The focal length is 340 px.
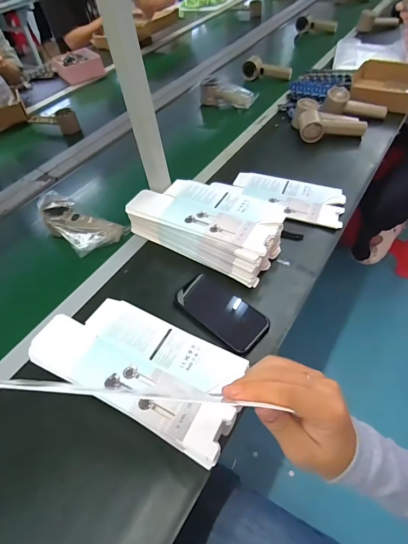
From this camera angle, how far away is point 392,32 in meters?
1.289

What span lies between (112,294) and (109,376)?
0.591 ft

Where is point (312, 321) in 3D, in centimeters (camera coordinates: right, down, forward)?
(43.7, 19.9, 135.4)

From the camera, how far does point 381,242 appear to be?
1.367 meters

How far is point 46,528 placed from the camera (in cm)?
36.5

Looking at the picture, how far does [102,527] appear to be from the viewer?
36.5 centimetres

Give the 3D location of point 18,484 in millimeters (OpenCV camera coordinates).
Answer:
(-213, 244, 386)

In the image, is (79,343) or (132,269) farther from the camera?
(132,269)

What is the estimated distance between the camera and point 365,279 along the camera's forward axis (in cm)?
139.6

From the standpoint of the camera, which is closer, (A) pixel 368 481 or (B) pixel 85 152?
(A) pixel 368 481

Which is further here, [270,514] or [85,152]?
[85,152]

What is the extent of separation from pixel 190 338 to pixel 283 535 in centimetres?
31.1

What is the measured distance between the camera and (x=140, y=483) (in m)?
0.391

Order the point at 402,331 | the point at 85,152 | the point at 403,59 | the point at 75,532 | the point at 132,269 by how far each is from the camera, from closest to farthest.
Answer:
the point at 75,532 → the point at 132,269 → the point at 85,152 → the point at 403,59 → the point at 402,331

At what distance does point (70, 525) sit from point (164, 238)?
421 millimetres

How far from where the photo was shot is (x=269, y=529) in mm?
473

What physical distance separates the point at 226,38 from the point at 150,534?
2.503 metres

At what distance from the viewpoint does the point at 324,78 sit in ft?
3.377

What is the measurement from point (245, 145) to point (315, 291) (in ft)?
2.449

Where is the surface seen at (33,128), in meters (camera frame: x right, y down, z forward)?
(-0.548, -0.463, 1.084)

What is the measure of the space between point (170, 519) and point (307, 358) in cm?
106.8

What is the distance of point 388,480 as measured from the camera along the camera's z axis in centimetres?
26.6

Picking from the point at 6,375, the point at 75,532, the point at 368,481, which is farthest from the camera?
the point at 6,375
